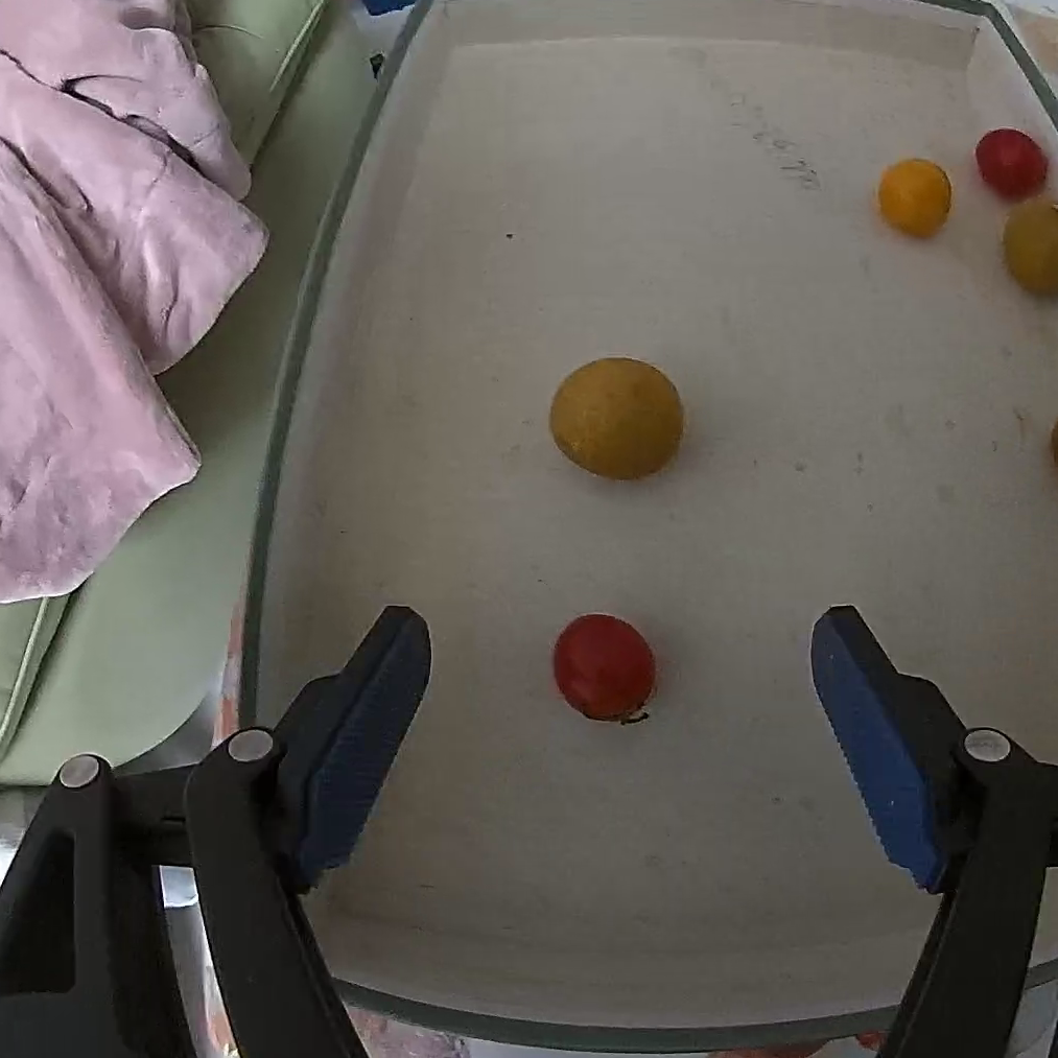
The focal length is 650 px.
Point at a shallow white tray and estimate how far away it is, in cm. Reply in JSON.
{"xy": [721, 913], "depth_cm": 11.1}
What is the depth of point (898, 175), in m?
0.156
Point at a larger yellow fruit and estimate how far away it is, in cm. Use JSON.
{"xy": [616, 419], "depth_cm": 12.6}
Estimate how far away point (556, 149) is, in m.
0.182
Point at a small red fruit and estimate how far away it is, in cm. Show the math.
Location: (603, 664)
Endpoints: (552, 663), (657, 673)
Size in pixels = sqrt((657 - 552)^2 + (673 - 663)^2) = 105 px
Physical size: about 2.0 cm
Depth = focal length * physical size / size in pixels = 650 * 2.0 / 105 = 12.4 cm
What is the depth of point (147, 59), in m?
0.269
